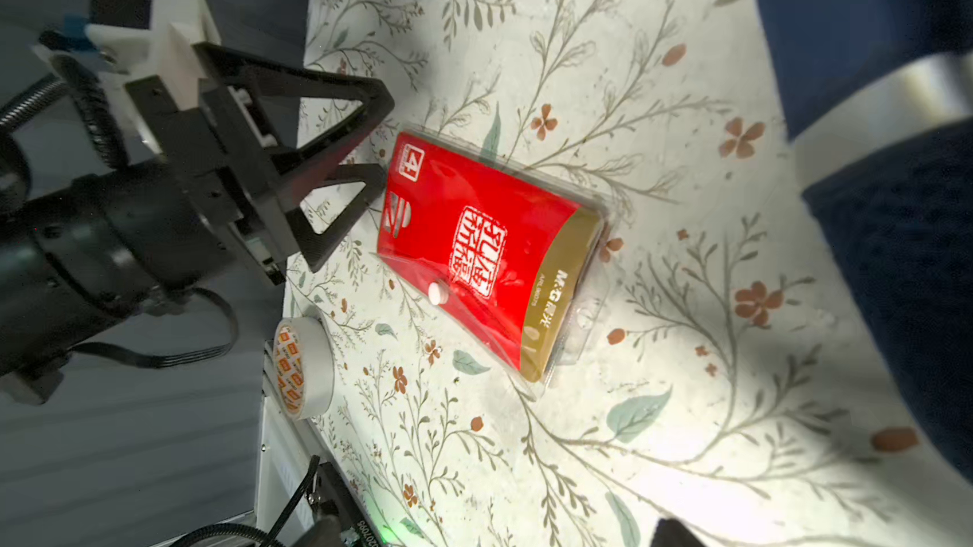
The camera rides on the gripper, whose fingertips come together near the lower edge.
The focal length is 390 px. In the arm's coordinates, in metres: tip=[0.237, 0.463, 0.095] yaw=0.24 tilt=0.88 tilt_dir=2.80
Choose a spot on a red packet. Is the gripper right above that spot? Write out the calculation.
Red packet: at (475, 241)
Going straight down, the gripper lands at: (644, 452)
Error right in the picture: about -0.085 m
Error up in the picture: about 0.086 m
Picture right, in the arm's axes = (cos(yaw), sin(yaw)) = (cos(0.24), sin(0.24)) = (0.971, 0.238)
Picture up, in the arm's axes = (-sin(yaw), cos(yaw)) = (-0.238, 0.971)
Move = error right * picture right + error up * picture up = -0.085 * (0.971, 0.238) + 0.086 * (-0.238, 0.971) = (-0.103, 0.063) m
Goal = tip + move = (0.237, 0.463) + (-0.103, 0.063) = (0.134, 0.526) m
Distance to move = sqrt((-0.103)^2 + 0.063^2) = 0.121 m
Lined up (within 0.02 m)? 0.121 >= 0.02, so no
